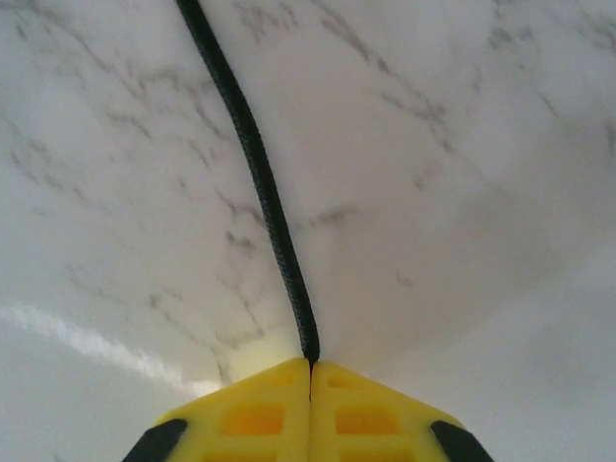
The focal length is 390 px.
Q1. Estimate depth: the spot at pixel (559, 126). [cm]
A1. 8.4 cm.

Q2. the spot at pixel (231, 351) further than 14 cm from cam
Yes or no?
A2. No.

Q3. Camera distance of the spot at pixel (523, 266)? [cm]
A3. 9.2 cm.

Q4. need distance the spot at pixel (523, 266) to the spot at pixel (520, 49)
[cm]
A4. 4.8 cm.

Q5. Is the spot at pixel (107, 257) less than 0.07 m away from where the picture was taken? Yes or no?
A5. No.

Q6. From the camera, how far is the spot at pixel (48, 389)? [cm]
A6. 9.3 cm.

